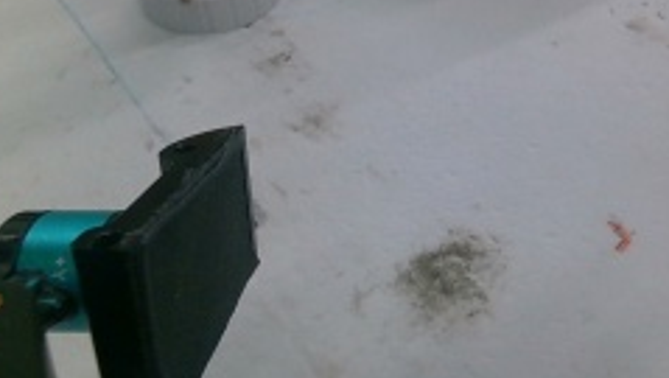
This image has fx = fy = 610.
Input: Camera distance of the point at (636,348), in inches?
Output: 6.1 inches
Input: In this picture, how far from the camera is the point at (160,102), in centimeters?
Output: 22.9 centimeters
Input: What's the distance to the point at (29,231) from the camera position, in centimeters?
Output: 8.6 centimeters
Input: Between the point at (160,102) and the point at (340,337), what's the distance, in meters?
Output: 0.115 meters
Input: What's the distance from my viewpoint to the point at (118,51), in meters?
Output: 0.250 meters
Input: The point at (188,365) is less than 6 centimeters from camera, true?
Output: No
